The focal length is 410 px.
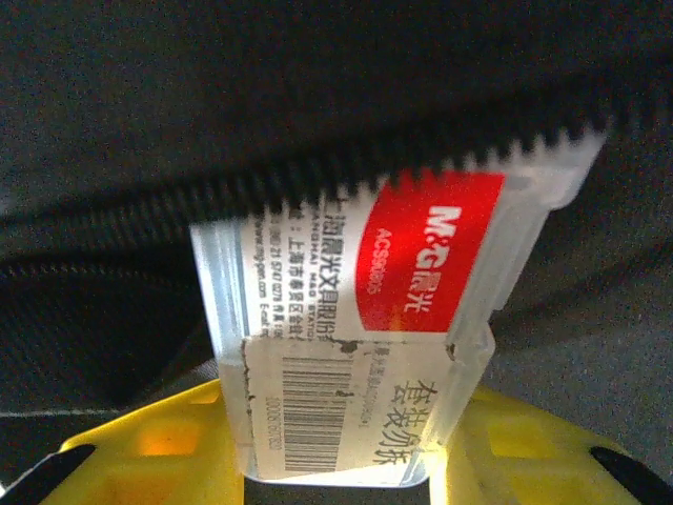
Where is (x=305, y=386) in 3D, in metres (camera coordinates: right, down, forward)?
(-0.005, 0.022, 0.067)

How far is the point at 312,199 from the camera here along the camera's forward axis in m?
0.050

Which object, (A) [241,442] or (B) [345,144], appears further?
(A) [241,442]

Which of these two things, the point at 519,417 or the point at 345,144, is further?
the point at 519,417

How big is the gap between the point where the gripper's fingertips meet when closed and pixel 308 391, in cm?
2.9

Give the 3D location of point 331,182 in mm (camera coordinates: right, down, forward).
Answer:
(0, -8, 49)

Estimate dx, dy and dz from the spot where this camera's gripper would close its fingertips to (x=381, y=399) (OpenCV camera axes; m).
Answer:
(0.006, -0.009, -0.025)

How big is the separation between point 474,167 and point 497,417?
4.8cm

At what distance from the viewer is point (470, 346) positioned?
0.204ft

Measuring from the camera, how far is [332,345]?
6.2 cm

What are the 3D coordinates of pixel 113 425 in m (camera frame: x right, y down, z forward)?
(-0.037, 0.030, 0.069)

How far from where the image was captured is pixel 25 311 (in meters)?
0.062

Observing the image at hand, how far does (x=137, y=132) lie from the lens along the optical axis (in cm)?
4.9

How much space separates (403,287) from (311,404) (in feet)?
0.091

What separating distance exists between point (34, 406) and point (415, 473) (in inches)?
2.80

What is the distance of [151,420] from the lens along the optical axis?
7.2cm

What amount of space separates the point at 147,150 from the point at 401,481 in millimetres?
76

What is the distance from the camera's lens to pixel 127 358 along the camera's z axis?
0.226ft

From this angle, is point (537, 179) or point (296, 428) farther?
point (296, 428)

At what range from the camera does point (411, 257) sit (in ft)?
0.178

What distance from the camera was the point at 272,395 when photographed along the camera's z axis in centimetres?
6.8

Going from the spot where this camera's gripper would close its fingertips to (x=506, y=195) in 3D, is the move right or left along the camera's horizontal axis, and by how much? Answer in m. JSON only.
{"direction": "right", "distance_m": 0.019}
